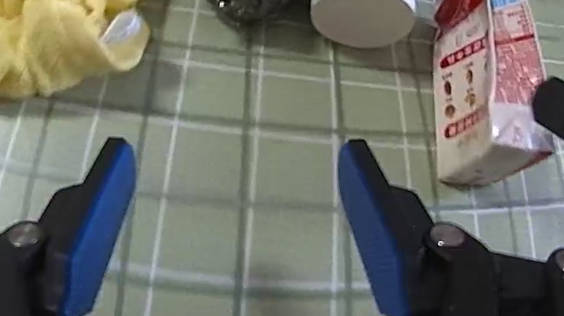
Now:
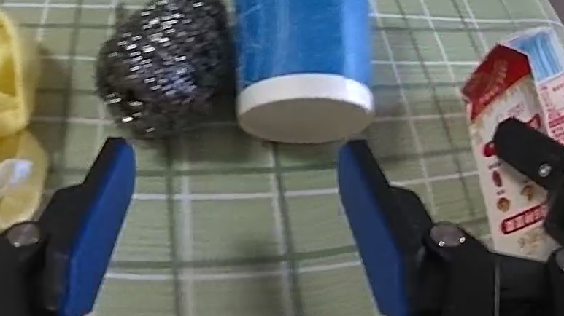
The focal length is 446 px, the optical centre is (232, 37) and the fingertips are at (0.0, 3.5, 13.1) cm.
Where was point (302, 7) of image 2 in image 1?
out of view
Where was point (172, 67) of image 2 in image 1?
out of view
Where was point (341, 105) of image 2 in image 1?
[393, 0]
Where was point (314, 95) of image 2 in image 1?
out of view
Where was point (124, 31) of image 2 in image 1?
out of view
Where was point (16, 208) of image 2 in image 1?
[123, 56]
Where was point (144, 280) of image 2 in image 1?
[219, 132]
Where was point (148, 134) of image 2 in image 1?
[238, 15]
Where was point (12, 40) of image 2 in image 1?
out of view
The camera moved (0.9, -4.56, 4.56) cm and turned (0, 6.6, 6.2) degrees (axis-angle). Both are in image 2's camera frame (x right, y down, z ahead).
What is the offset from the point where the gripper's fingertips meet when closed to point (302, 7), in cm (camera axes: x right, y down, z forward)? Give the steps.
Same point in image 1: out of view, so can't triangulate
Estimated depth: about 15.9 cm
Right of the camera = (x - centre x) * depth / focal length = (302 - 232) * 15.9 / 446 = 2.5 cm
Down from the camera = (y - centre y) * depth / focal length = (7 - 37) * 15.9 / 446 = -1.1 cm
Offset = (right, down, depth) - fingertips = (2.5, -1.1, 15.9) - (0.0, 3.5, 13.1) = (2.5, -4.6, 2.8) cm
Would closing now pinch that exact spot? no
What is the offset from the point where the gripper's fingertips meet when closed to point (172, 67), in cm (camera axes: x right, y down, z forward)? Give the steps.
Same point in image 1: out of view, so can't triangulate
Estimated depth: about 15.6 cm
Right of the camera = (x - centre x) * depth / focal length = (172 - 232) * 15.6 / 446 = -2.1 cm
Down from the camera = (y - centre y) * depth / focal length = (67 - 37) * 15.6 / 446 = 1.0 cm
Offset = (right, down, depth) - fingertips = (-2.1, 1.0, 15.6) - (0.0, 3.5, 13.1) = (-2.1, -2.5, 2.5) cm
Would closing now pinch that exact spot? no
